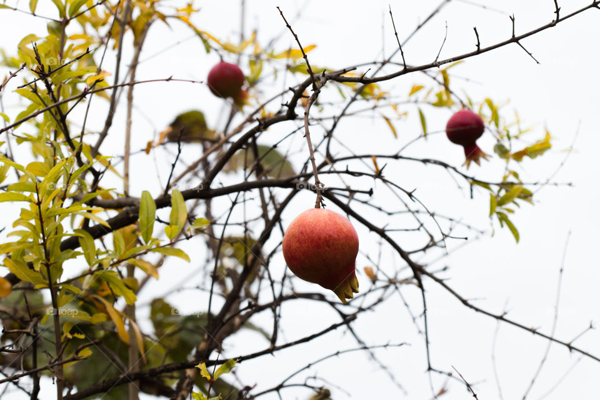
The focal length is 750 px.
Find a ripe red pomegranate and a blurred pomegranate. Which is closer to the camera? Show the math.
Ripe red pomegranate: at (324, 250), depth ~ 64.9 cm
Blurred pomegranate: at (467, 134), depth ~ 99.9 cm
Compare the depths: 64.9 < 99.9
Closer to the camera: ripe red pomegranate
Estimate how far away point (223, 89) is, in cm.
112.7
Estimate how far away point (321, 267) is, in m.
0.653
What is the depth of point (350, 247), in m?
0.656
